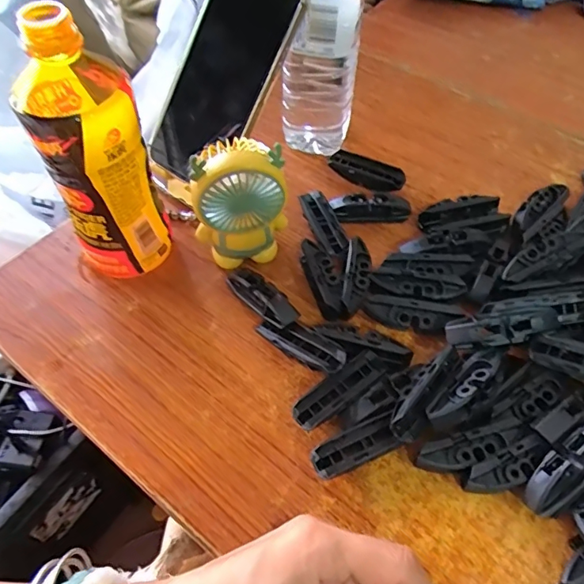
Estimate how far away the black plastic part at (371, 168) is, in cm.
46.6
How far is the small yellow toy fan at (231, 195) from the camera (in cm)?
37.6
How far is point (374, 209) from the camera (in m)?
0.43
